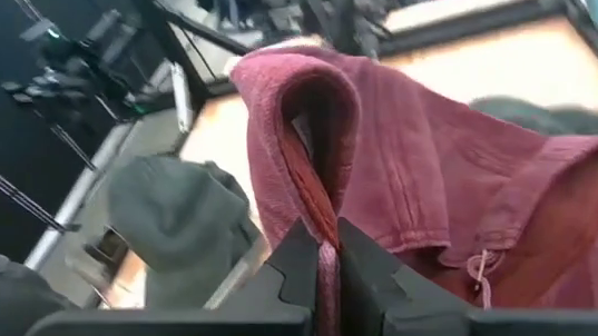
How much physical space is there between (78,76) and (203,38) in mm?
326

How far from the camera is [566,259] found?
0.533 feet

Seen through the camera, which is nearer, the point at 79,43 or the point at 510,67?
the point at 510,67

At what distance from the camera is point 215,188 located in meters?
0.411

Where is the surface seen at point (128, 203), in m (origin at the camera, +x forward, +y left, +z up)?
(0.401, 0.195, -0.040)

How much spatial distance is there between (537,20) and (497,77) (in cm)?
17.4

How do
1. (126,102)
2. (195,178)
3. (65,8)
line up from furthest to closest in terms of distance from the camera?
1. (65,8)
2. (126,102)
3. (195,178)

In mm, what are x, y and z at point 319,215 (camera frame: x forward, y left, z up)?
(87, -5, -11)

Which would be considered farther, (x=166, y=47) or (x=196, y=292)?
(x=166, y=47)

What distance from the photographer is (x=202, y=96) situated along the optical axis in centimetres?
86.3

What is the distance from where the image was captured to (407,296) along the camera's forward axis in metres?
0.062

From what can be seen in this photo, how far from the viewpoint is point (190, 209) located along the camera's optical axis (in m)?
0.403

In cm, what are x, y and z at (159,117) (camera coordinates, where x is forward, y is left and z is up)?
(89.1, 35.0, 12.7)

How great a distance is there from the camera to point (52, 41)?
30.75 inches

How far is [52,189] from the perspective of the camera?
238.5 centimetres

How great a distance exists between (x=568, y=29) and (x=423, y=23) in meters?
0.249

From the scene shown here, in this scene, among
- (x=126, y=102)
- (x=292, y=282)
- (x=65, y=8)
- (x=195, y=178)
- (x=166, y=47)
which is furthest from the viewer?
(x=65, y=8)

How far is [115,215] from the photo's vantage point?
15.75 inches

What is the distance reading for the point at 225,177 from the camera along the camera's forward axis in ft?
1.472

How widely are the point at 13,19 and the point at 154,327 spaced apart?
301.1cm

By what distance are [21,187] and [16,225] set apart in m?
0.238

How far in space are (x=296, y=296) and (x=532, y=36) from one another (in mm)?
749

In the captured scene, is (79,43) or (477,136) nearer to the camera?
(477,136)
